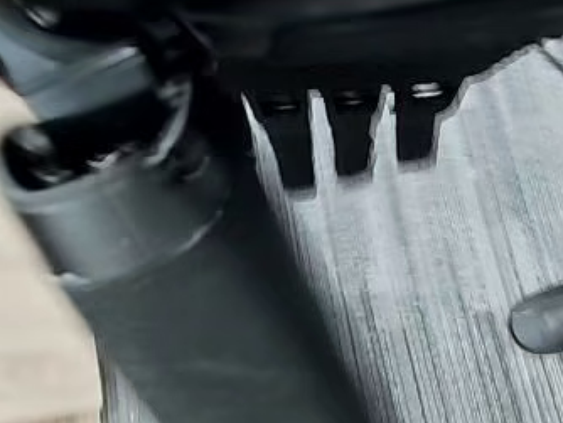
Q: From where the camera sits, does the spot at pixel 321,418 lie nearer than the spot at pixel 390,300? Answer yes or no.
A: yes
Q: So how far away from us is the spot at pixel 472,203 in this picture?
A: 0.60 meters
Q: Is the spot at pixel 312,398 in excess of 0.17 meters from the lens? Answer yes or no.
A: no
Q: What depth would a depth sensor at the camera report for the spot at pixel 219,172?
A: 0.08 meters
Q: what is distance of the spot at pixel 538,408 to the camera
A: 0.54 meters
